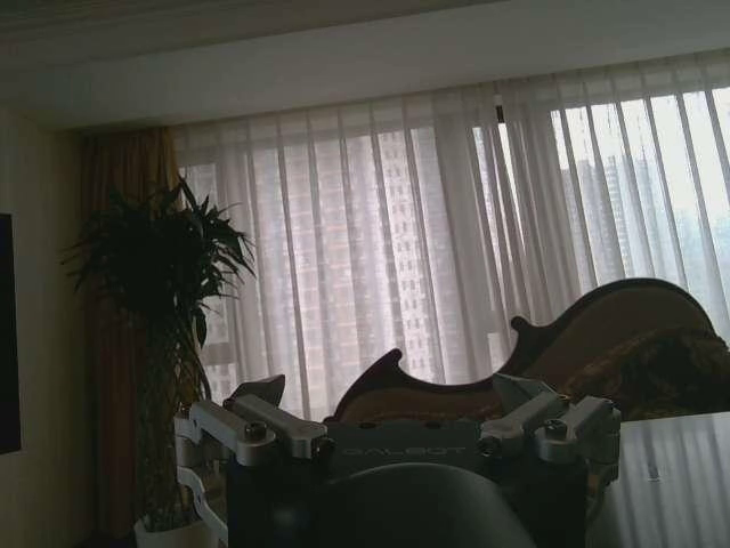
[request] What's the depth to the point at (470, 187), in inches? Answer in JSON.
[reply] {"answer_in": 103.5}
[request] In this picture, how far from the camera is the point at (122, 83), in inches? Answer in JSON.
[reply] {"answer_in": 81.3}
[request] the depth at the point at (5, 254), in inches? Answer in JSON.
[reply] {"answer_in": 69.1}
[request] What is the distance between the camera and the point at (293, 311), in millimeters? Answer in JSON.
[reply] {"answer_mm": 2596}
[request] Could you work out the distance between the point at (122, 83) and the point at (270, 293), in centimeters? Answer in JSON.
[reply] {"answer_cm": 127.3}
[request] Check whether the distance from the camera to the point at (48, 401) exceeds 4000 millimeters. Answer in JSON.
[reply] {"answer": false}
